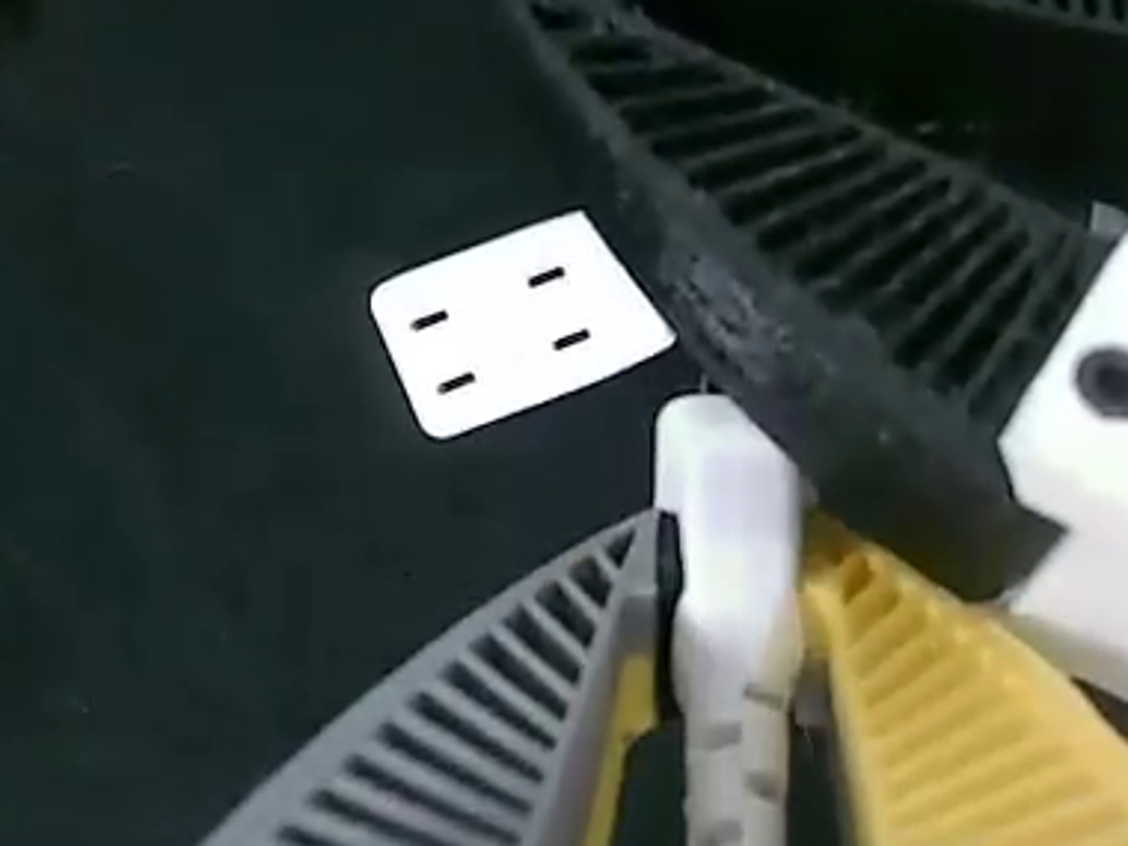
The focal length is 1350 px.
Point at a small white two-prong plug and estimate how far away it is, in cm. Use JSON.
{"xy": [731, 687], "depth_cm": 12.0}
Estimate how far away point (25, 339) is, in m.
0.274
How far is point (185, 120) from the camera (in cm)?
27.5
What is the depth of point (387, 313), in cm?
27.3
